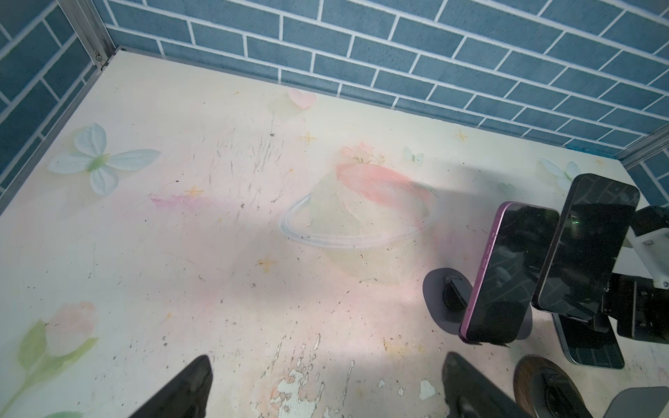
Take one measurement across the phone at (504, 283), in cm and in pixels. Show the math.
Real size ≈ 14.4 cm
Edges: (485, 341), (531, 205)
Apparent size = sqrt((531 - 485)^2 + (341 - 205)^2) = 144 px
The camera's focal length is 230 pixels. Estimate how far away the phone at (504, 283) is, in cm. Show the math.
Depth = focal length * real size / apparent size = 230 * 14.4 / 144 = 23.0 cm
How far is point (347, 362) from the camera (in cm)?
26.4
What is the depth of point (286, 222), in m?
0.327
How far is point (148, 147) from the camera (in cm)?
33.7
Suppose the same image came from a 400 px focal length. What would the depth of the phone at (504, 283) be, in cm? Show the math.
Depth = focal length * real size / apparent size = 400 * 14.4 / 144 = 40.0 cm
